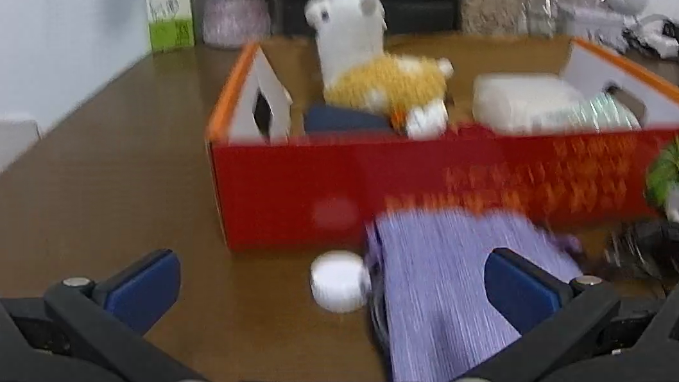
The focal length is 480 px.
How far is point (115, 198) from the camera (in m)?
0.324
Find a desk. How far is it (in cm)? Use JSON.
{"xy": [79, 192], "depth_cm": 33.3}
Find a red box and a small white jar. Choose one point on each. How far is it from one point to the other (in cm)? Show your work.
Red box: at (465, 180), depth: about 24.6 cm
Small white jar: at (338, 279), depth: about 23.1 cm
Offset across the image: about 8.3 cm
Depth offset = 24.6 - 23.1 = 1.5 cm
Distance = sqrt(offset across the image^2 + depth offset^2) = sqrt(8.3^2 + 1.5^2) = 8.4 cm
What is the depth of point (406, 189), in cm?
24.7
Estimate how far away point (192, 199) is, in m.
0.326
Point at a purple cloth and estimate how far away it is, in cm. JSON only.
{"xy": [439, 282], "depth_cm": 20.9}
